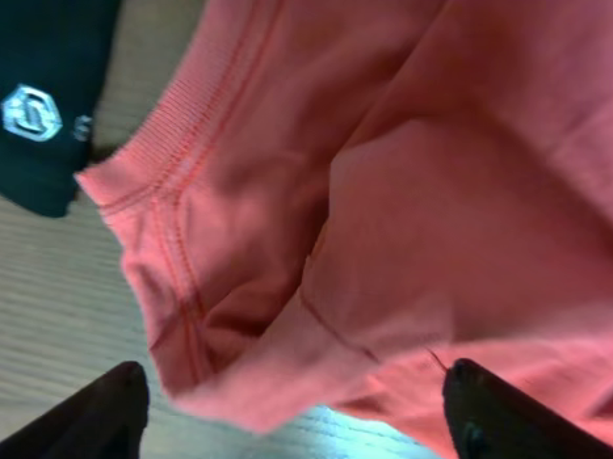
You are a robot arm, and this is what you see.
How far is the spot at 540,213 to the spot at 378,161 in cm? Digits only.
5.5
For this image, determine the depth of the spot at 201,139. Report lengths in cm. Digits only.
14.7
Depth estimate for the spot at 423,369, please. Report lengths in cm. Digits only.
15.2
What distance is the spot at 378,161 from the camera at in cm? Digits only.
13.7
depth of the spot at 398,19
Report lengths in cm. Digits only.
12.9
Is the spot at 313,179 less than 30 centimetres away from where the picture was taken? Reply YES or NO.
YES
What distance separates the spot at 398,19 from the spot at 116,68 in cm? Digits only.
9.3
